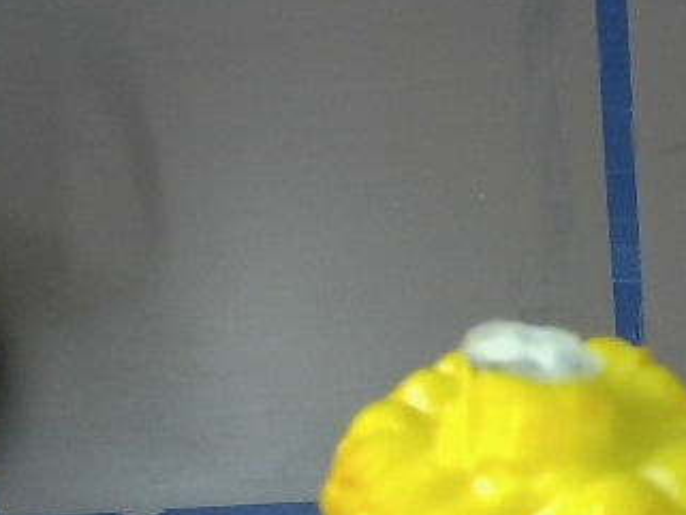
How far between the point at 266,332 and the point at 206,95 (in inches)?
3.27

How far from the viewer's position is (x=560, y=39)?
0.317 meters

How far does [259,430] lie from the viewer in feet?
1.174

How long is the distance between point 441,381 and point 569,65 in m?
0.230

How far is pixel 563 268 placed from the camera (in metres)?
0.328

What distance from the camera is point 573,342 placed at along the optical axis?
10.4 cm

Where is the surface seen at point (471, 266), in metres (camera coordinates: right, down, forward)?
(0.043, 0.003, 0.334)

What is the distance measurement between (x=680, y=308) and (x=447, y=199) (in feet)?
0.285

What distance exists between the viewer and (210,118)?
1.125 feet

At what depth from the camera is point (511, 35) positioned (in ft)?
1.049

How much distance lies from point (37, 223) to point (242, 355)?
0.084 meters

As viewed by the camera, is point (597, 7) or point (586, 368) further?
point (597, 7)

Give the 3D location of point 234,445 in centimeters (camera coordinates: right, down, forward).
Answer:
(-3.9, 6.8, 36.0)

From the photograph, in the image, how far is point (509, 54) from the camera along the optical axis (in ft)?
1.052

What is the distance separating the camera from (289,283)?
34.7cm

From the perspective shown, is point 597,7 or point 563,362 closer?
point 563,362

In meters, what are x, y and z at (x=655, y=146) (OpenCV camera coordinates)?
(0.102, -0.037, 0.316)

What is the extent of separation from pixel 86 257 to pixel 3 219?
32mm

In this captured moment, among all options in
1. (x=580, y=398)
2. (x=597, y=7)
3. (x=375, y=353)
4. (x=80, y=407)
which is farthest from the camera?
(x=80, y=407)

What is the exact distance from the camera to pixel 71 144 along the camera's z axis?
0.353 meters

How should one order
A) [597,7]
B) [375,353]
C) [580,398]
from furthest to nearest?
1. [375,353]
2. [597,7]
3. [580,398]

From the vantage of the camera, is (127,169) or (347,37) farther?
(127,169)
